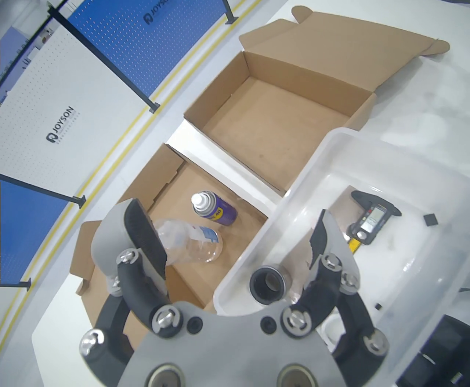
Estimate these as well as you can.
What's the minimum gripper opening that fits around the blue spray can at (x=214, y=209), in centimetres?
4.1 centimetres or so.
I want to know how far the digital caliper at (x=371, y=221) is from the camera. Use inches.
Around 9.9 inches.
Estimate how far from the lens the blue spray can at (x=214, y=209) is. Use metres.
Around 0.278 metres.
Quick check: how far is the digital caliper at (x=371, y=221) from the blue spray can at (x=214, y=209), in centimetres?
23.6 centimetres or so.
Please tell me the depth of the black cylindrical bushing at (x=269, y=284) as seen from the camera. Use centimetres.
28.2 centimetres, roughly.
